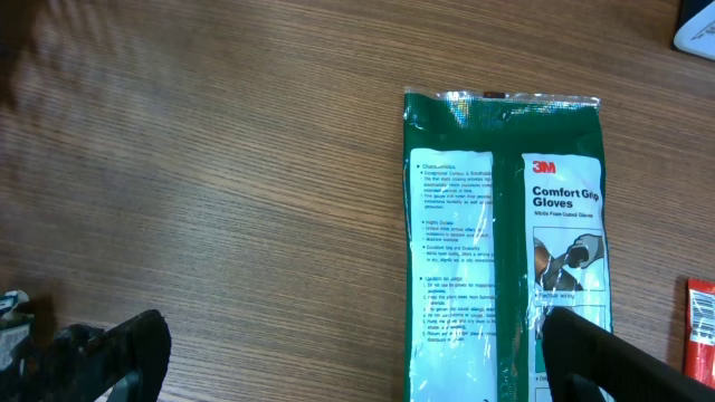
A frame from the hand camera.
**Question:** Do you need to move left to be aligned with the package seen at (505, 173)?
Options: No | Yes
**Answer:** No

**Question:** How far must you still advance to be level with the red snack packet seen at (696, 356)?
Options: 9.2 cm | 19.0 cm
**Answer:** 9.2 cm

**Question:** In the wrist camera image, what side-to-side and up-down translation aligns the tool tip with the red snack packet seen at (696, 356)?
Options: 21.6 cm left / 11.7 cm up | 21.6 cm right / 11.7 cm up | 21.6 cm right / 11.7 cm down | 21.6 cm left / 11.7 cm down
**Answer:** 21.6 cm right / 11.7 cm down

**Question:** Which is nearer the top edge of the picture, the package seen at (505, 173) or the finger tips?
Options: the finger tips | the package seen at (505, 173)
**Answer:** the package seen at (505, 173)

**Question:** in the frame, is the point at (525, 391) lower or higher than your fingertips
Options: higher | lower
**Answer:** lower

